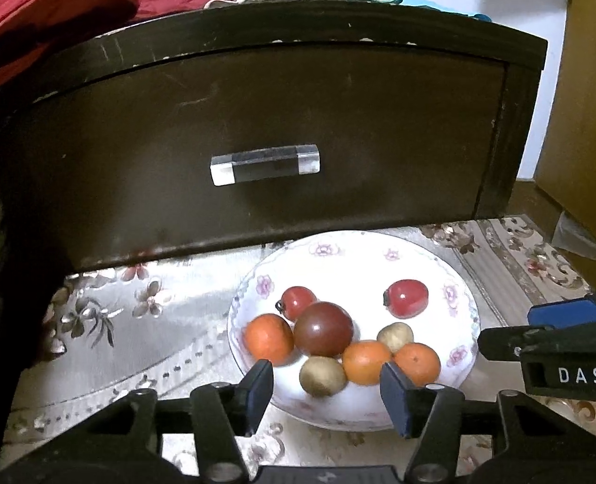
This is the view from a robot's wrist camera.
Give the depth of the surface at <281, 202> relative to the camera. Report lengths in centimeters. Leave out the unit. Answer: 32.2
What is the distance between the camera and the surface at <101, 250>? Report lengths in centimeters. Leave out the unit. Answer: 31.9
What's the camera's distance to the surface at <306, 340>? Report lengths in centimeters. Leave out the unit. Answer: 21.8
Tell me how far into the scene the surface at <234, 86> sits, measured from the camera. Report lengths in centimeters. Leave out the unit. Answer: 25.2
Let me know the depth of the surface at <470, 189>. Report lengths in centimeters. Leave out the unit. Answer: 33.8
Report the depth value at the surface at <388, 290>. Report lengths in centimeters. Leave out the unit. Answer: 25.7
